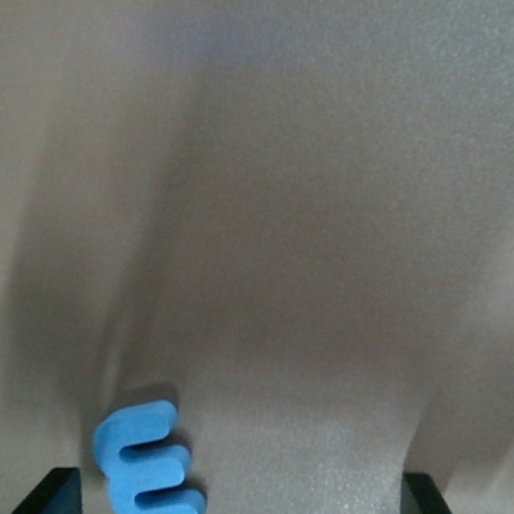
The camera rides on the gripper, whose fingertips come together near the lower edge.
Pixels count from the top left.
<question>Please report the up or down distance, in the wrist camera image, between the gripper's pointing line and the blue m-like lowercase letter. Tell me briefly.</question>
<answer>Approximately 1.6 cm up.</answer>
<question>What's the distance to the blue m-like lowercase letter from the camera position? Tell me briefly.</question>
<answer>14.7 cm or so.</answer>
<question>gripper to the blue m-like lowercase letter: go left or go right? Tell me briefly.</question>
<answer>Hmm, left.</answer>
